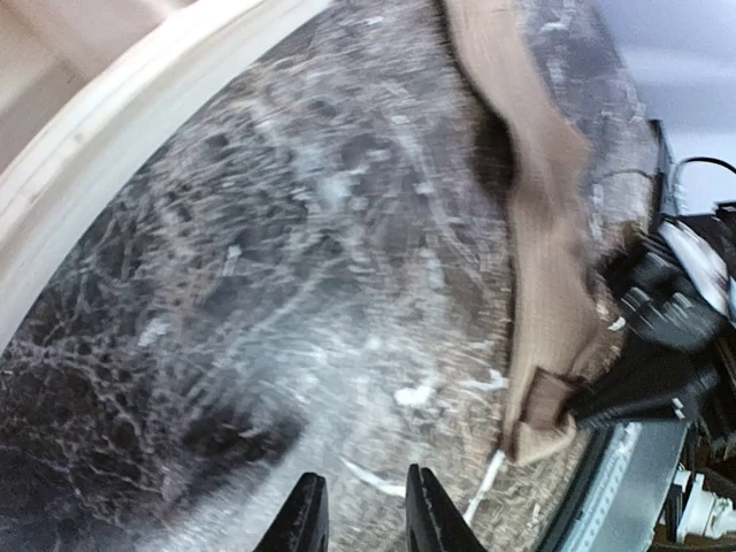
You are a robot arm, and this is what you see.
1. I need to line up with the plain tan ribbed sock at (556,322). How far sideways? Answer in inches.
Right 4.0in.
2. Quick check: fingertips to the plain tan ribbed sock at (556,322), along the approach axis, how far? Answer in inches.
4.0in.
